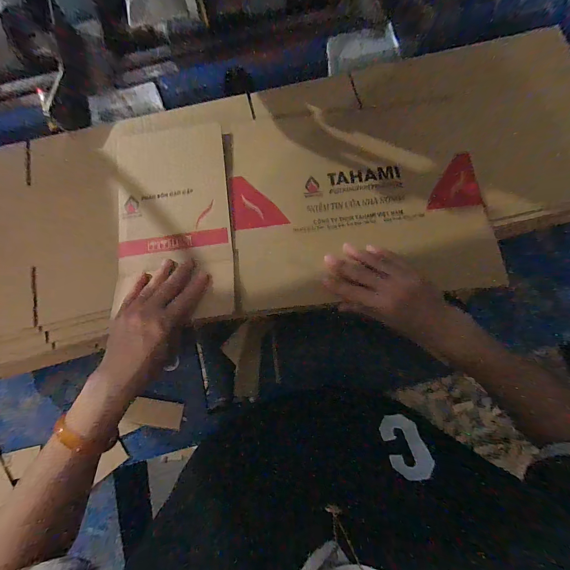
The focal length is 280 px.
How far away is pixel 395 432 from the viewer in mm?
257

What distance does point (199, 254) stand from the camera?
0.360 metres

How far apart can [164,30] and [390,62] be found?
345 mm

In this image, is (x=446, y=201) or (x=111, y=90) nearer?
(x=446, y=201)

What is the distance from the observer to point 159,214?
14.87 inches

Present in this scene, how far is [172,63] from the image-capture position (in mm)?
438

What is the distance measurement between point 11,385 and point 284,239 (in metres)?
0.462

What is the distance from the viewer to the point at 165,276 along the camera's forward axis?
34.2 cm

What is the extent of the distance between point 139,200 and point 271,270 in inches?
7.97

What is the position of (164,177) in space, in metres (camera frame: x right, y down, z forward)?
(-0.163, -0.145, 0.383)

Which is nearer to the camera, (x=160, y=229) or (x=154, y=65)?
(x=160, y=229)

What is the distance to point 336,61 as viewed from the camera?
442 millimetres

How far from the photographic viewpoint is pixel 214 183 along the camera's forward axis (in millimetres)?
380

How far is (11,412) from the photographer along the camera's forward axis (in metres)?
0.421

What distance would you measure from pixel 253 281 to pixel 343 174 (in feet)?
0.618

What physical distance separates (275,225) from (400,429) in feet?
0.869

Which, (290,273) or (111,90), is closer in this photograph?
(290,273)

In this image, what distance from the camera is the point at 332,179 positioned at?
14.95 inches

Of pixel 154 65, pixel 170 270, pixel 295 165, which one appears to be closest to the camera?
pixel 170 270

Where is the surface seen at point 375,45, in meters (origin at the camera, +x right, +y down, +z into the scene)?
(0.140, -0.368, 0.435)

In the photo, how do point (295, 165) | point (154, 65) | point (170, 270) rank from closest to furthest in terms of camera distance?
point (170, 270) < point (295, 165) < point (154, 65)

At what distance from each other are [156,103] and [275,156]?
0.744 feet

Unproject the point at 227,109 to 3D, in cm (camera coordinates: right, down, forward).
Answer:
(-8.0, -24.3, 39.3)
